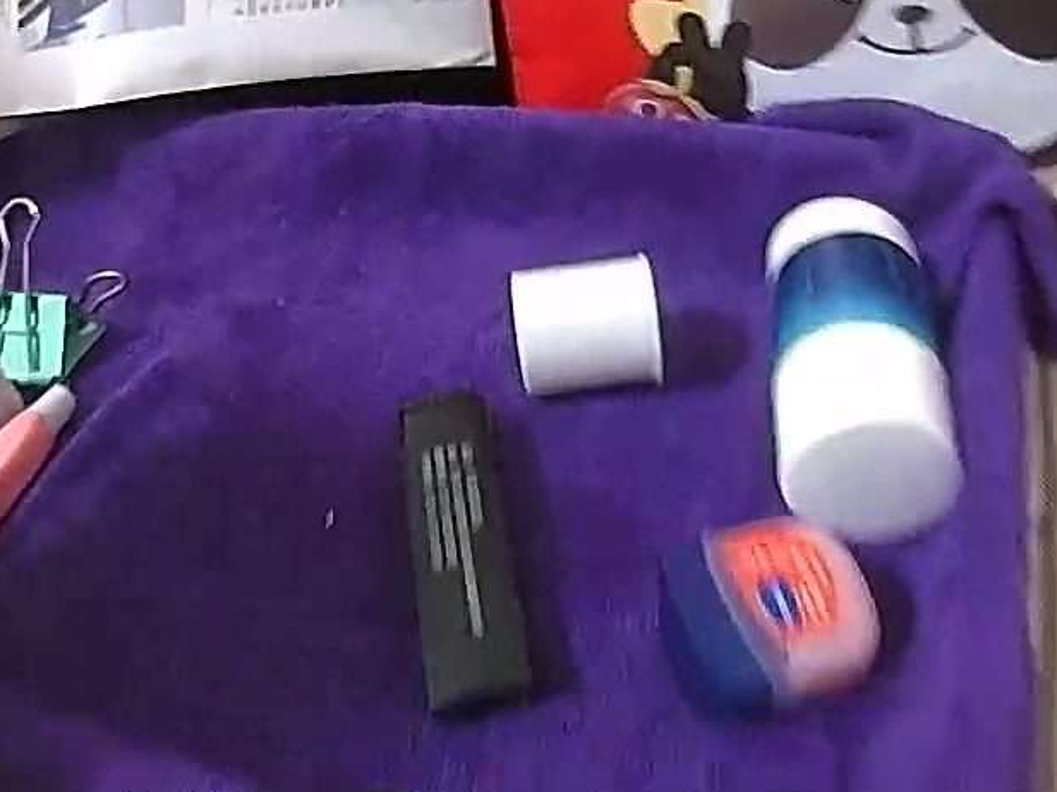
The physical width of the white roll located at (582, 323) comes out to 32mm.
